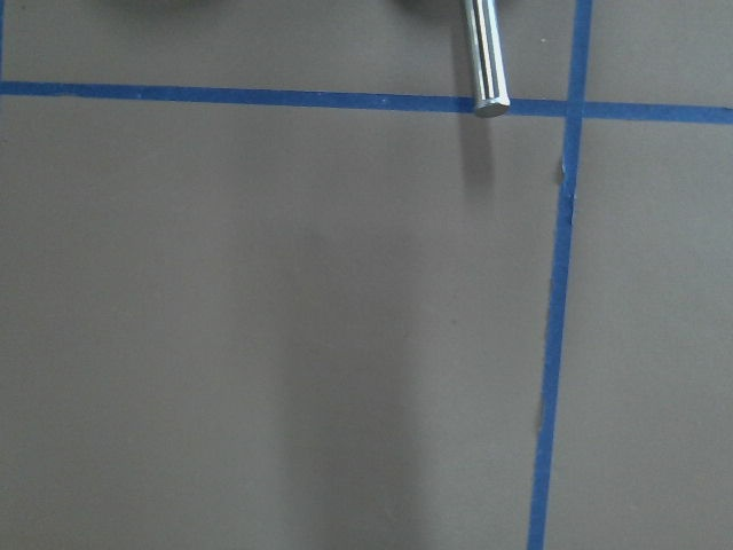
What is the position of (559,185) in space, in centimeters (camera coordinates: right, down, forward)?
(11.9, -5.5, 32.9)

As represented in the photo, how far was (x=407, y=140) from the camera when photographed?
341 millimetres

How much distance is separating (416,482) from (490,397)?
0.075m

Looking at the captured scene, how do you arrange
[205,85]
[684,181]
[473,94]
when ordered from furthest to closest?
[205,85]
[684,181]
[473,94]

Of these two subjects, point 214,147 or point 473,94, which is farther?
point 214,147

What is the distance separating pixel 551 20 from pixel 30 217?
0.378 meters

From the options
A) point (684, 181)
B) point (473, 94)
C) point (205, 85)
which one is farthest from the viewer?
point (205, 85)

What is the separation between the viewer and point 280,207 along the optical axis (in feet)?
1.160

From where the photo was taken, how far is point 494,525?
341 mm

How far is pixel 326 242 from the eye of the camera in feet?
1.149

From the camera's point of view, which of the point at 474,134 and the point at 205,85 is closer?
the point at 474,134

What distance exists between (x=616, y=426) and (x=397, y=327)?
0.149m

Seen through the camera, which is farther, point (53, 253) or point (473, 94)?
point (53, 253)

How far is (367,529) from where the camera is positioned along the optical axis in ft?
1.158

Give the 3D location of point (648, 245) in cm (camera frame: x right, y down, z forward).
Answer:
(17.1, -1.7, 32.3)

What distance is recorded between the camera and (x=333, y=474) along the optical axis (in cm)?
35.5

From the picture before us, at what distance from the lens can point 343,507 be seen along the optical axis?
35.5 centimetres

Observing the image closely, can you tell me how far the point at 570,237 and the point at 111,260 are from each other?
1.014 feet

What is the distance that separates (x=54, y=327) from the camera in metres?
0.380

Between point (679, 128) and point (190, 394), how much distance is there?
35.8 centimetres

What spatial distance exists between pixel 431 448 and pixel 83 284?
0.267 m

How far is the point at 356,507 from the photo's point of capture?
35.3 centimetres

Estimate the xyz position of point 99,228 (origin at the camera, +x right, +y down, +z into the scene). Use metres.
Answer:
(-0.189, -0.031, 0.372)
